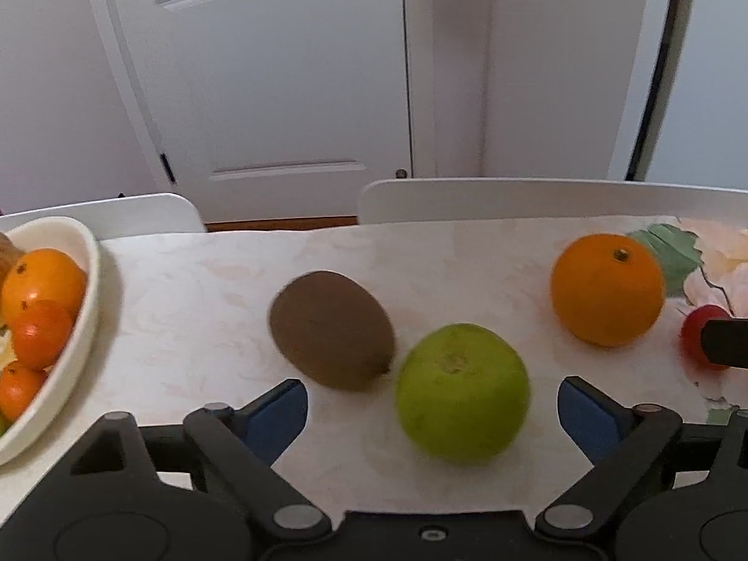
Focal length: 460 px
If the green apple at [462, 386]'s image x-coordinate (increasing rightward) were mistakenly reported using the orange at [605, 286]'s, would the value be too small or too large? too large
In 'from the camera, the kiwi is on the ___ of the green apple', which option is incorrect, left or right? right
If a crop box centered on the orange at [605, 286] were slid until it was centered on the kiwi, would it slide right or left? left
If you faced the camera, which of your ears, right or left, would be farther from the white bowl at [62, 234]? left
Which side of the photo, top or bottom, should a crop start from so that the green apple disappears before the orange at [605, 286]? bottom
